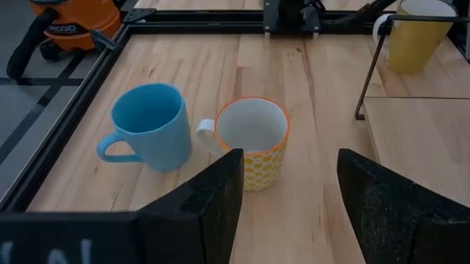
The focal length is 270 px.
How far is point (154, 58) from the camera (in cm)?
56.3
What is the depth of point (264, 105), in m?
0.330
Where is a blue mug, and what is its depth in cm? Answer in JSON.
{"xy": [150, 120], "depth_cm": 38.2}
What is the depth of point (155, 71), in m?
0.534
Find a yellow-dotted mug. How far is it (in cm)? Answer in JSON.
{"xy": [249, 126], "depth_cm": 33.7}
